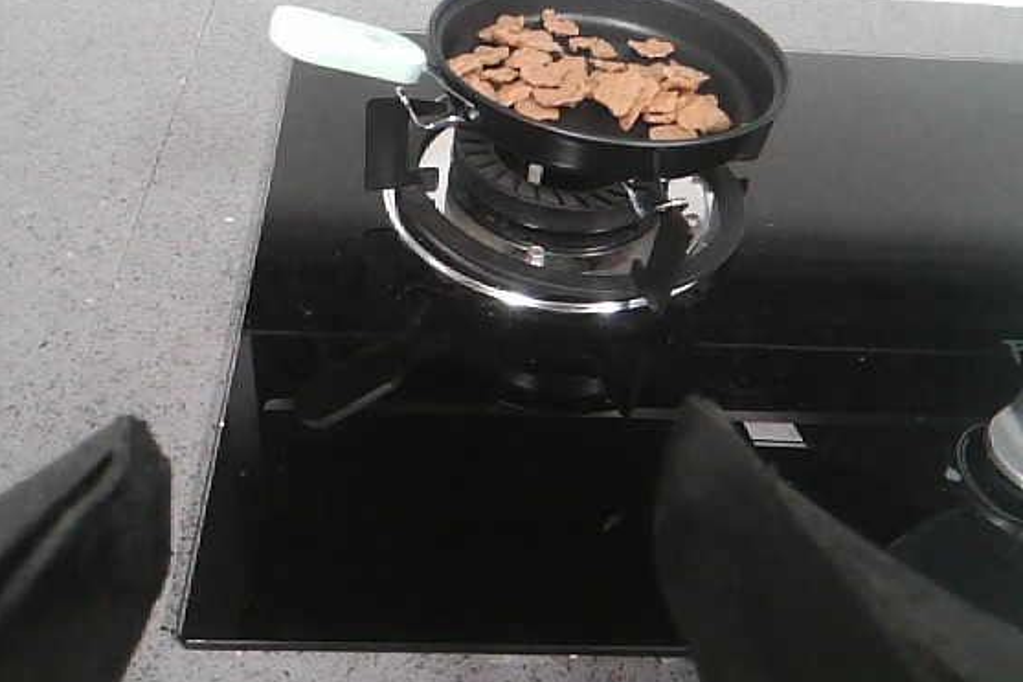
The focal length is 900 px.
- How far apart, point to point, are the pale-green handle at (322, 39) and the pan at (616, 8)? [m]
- 0.204 m
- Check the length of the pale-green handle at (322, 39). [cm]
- 6.3 cm
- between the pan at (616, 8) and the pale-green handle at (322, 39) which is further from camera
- the pan
